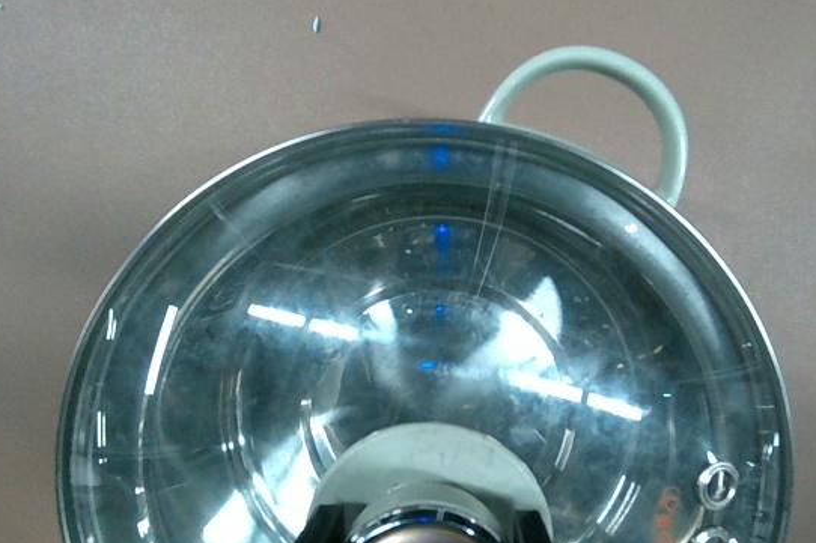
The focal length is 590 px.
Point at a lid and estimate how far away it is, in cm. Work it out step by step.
Location: (378, 276)
Opposite edges: (74, 358), (779, 376)
Size in the image = sqrt((779 - 74)^2 + (376 - 358)^2) = 705 px
Real size ≈ 22.0 cm
Distance = focal length * real size / size in the image = 590 * 22.0 / 705 = 18.4 cm
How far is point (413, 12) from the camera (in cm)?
29.3
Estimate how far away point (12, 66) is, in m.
0.29
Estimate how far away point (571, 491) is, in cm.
20.0
